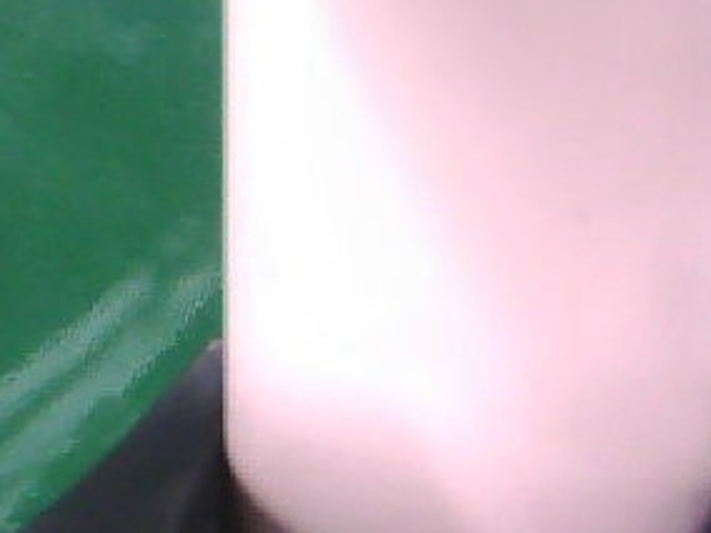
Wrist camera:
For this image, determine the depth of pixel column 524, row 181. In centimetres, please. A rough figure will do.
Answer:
~9 cm
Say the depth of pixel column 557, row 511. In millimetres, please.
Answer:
~94 mm
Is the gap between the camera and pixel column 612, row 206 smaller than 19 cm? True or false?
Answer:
true
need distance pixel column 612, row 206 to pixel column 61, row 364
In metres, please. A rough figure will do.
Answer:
~0.19 m
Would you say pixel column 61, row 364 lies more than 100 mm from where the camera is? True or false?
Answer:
true
